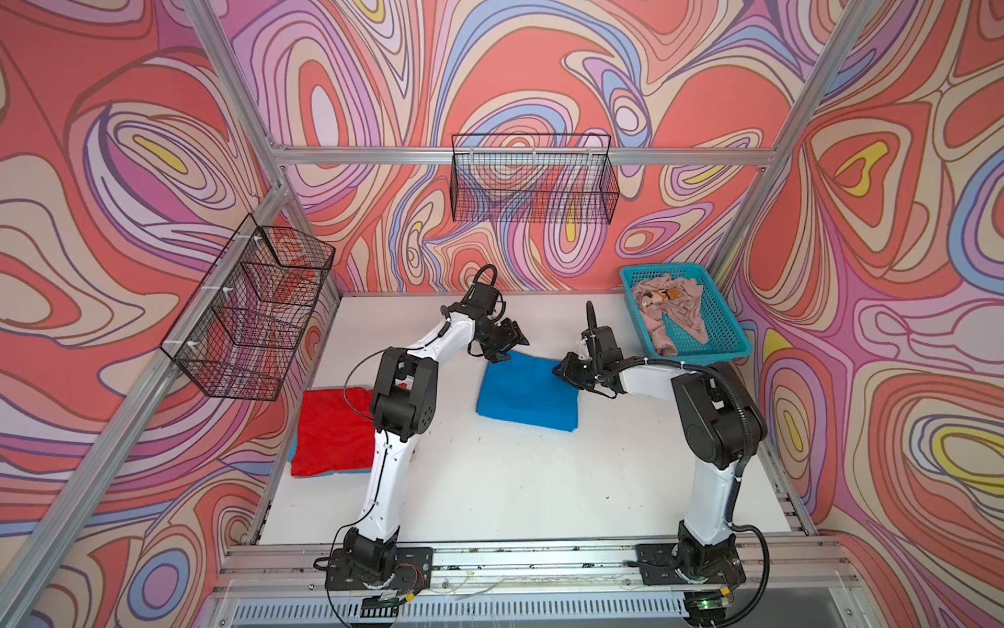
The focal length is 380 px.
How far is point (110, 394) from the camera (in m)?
0.550
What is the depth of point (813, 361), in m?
0.827
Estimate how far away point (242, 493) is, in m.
0.821
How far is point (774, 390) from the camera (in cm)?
95.4
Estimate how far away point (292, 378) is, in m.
1.028
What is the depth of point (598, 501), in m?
0.833
